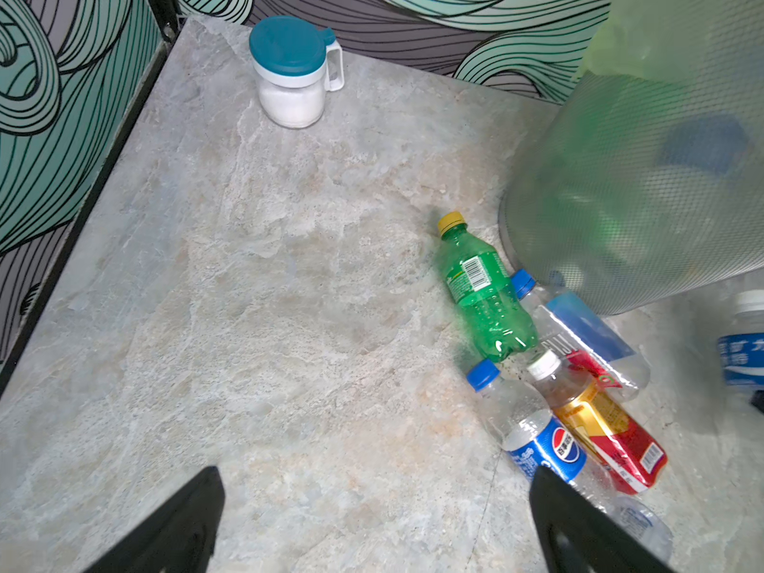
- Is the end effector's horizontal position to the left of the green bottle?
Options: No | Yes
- Yes
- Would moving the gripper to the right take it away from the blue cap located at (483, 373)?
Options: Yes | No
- No
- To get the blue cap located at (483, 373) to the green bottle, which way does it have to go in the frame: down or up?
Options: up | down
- up
